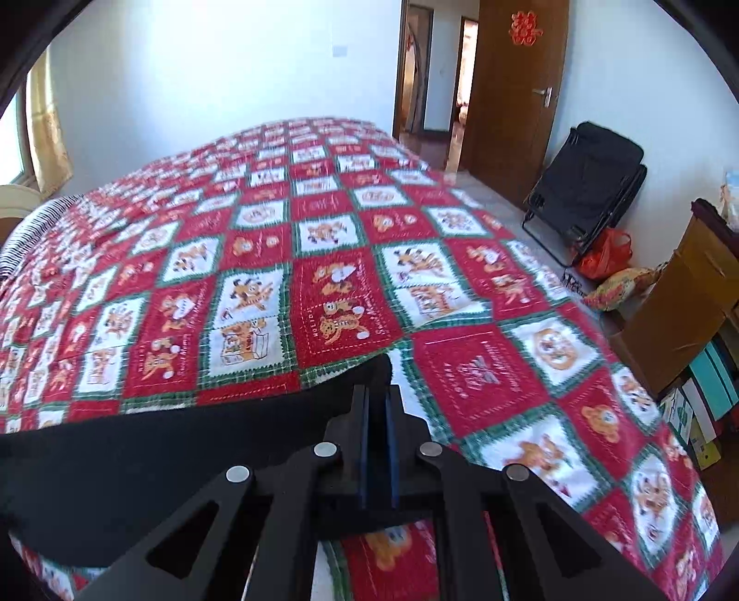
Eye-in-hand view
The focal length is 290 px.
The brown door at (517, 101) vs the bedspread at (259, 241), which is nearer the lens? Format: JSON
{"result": "bedspread"}

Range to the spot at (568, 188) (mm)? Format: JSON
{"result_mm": 1267}

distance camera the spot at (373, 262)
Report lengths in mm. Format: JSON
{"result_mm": 324}

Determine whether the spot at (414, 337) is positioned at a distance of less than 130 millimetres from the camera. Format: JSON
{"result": false}

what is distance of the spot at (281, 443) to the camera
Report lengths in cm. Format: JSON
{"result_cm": 17}

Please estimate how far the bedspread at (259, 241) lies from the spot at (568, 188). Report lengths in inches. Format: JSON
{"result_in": 69}

